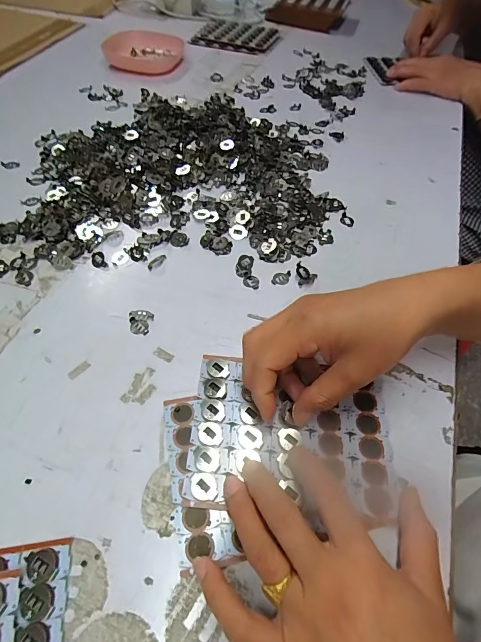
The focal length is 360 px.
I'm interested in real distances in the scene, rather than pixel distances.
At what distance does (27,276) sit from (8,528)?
0.230 m

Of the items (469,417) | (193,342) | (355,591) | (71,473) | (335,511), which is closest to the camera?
(355,591)

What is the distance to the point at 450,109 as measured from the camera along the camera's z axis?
621 millimetres

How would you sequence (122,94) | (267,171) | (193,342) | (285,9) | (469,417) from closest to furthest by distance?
(193,342)
(267,171)
(122,94)
(285,9)
(469,417)

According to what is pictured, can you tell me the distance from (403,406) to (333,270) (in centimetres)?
15.7

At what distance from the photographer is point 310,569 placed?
0.638ft

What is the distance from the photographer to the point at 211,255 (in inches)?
15.29

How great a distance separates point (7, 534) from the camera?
23.4 cm

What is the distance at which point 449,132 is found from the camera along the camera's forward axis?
0.569 meters

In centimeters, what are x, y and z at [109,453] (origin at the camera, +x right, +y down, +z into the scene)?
(-9.7, 9.8, 26.8)

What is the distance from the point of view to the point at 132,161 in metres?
0.444

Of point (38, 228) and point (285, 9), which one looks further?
point (285, 9)

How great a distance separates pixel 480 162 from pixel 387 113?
21.5 cm

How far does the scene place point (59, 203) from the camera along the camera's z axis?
422mm

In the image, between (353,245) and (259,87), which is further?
(259,87)

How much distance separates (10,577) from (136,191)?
0.374 meters

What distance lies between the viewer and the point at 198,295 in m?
0.358

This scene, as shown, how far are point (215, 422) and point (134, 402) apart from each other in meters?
0.070

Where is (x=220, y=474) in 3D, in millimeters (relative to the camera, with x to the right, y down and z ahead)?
(-14, 109, 256)

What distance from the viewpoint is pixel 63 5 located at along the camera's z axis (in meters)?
1.055

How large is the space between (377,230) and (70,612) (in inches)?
17.25

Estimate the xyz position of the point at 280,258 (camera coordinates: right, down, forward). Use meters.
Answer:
(0.042, -0.067, 0.385)

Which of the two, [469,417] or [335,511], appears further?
[469,417]
